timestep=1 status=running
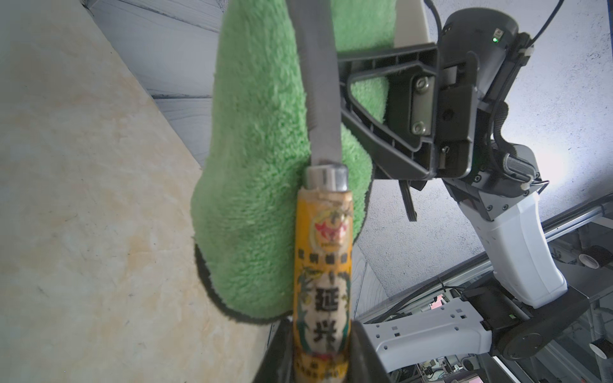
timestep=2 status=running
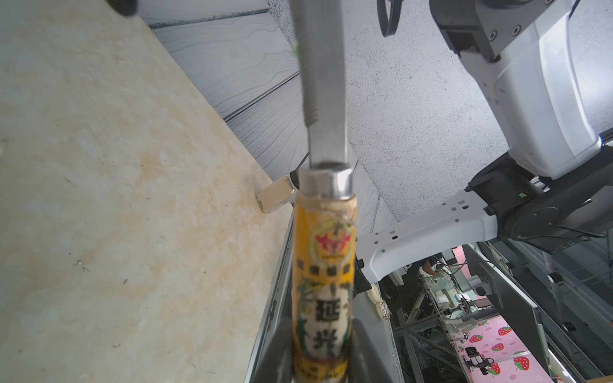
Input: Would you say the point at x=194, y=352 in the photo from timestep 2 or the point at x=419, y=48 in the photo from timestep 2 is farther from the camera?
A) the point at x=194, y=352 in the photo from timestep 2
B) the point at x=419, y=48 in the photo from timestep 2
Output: B)
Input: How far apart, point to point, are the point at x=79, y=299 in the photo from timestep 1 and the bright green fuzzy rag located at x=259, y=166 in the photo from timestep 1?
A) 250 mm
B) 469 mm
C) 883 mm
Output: A)
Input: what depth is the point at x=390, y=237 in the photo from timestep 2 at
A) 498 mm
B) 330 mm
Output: B)
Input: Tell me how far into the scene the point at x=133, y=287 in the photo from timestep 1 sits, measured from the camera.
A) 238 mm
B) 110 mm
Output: A)
